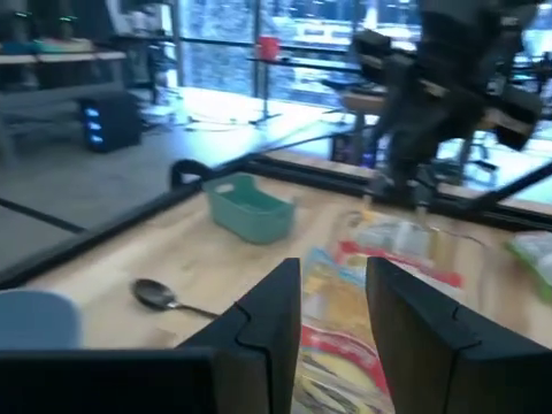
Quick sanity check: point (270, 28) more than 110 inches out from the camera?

yes

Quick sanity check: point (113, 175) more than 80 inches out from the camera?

yes

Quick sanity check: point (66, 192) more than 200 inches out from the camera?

no

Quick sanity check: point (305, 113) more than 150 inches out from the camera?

yes

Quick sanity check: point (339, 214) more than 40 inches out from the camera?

no

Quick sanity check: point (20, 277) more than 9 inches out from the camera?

yes

